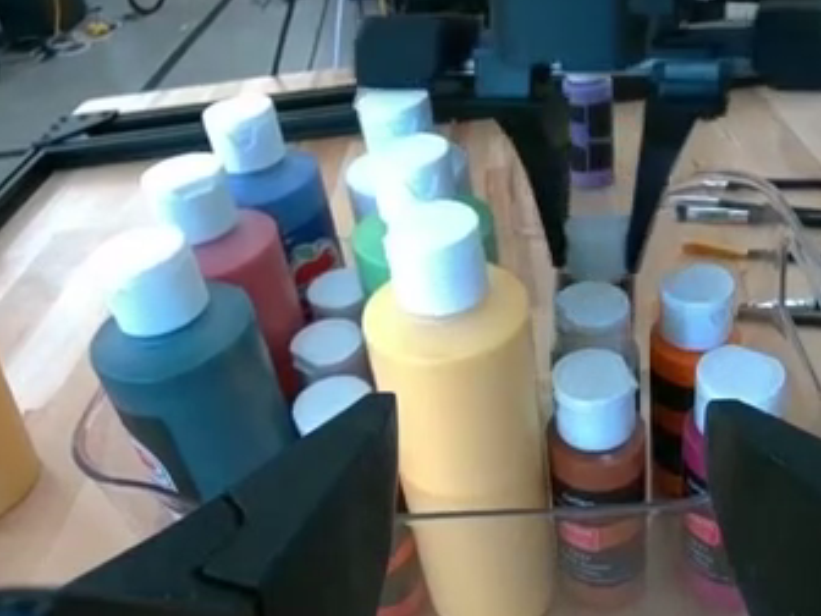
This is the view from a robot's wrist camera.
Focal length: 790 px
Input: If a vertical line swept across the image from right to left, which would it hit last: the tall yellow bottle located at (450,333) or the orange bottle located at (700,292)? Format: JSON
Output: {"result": "the tall yellow bottle"}
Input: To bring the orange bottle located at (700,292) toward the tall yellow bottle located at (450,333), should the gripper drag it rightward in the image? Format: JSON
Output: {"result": "no"}
